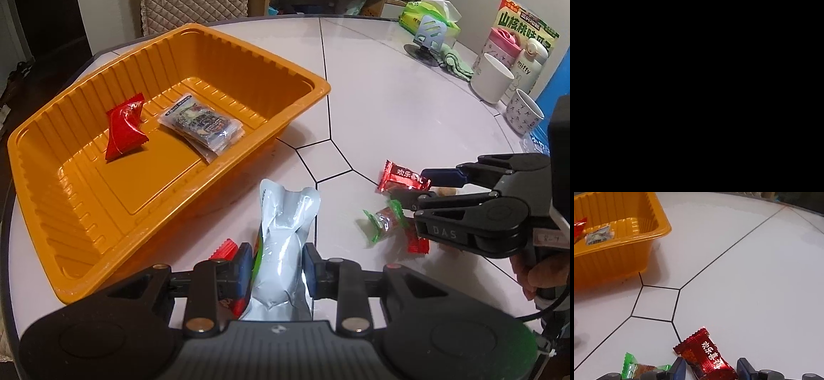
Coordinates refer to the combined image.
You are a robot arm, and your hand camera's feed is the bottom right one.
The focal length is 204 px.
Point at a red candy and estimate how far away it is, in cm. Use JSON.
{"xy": [708, 360], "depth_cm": 14.4}
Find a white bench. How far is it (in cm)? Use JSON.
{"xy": [766, 288], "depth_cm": 24.4}
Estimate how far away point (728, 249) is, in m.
0.285
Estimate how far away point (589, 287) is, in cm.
21.8
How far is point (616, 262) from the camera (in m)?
0.201
